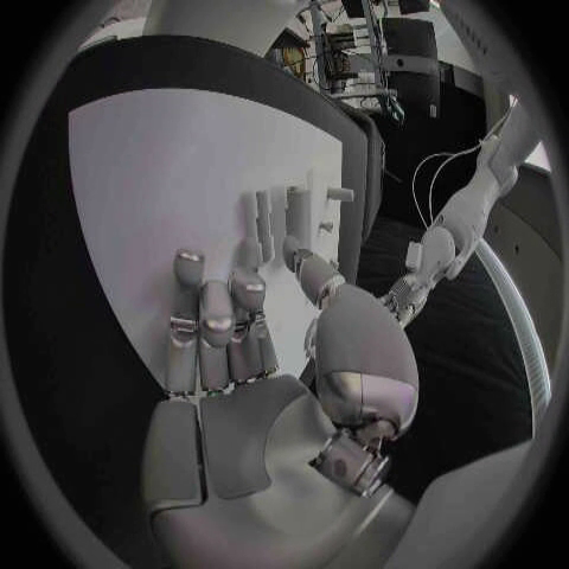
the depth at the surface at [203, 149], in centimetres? Its depth is about 7.9 cm.
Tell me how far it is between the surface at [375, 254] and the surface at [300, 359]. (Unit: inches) It comes to 61.8 in.
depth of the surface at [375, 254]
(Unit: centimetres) It's roughly 148.8 cm from the lens.
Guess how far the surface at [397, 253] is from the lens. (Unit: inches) That's 56.4 in.
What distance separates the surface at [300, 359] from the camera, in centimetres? Looks like 29.4 cm.
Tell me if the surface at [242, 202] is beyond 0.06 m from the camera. Yes.
